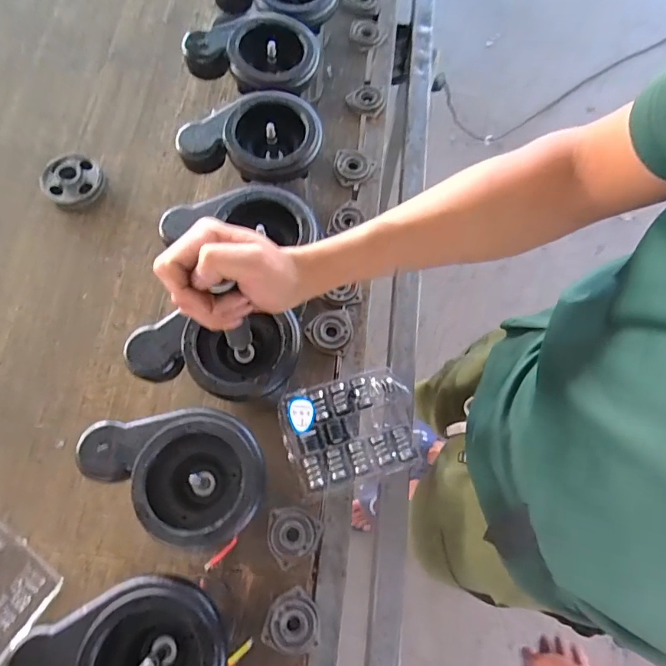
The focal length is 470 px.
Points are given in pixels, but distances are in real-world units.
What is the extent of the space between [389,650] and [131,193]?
2.451 feet

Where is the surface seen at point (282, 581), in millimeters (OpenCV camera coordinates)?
(-62, 305, 574)

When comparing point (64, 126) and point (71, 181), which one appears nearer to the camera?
point (71, 181)

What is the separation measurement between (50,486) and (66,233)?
15.02 inches

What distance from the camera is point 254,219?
22.38 inches

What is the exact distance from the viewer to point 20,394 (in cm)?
63.1

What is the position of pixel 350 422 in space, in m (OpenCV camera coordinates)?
(0.023, 0.118, 0.616)

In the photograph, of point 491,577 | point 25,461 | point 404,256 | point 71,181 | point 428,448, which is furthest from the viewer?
point 428,448

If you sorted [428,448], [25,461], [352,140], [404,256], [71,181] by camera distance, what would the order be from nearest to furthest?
1. [404,256]
2. [25,461]
3. [71,181]
4. [352,140]
5. [428,448]

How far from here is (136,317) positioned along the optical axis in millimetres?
667

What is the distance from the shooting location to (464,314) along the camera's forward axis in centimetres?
150.4

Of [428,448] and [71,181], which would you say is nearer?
[71,181]

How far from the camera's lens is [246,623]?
550 millimetres

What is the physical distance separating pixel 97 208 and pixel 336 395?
1.590 feet

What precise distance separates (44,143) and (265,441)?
634 mm

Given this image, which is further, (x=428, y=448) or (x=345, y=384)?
(x=428, y=448)

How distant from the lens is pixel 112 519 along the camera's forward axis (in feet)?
1.838

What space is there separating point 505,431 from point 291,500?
28.9 cm

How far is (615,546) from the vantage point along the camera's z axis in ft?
1.025

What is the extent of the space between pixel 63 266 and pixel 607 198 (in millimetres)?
703

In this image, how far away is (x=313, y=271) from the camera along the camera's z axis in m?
0.378

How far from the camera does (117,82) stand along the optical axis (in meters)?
0.845

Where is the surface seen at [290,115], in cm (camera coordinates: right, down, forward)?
(-5.2, -26.9, 57.6)
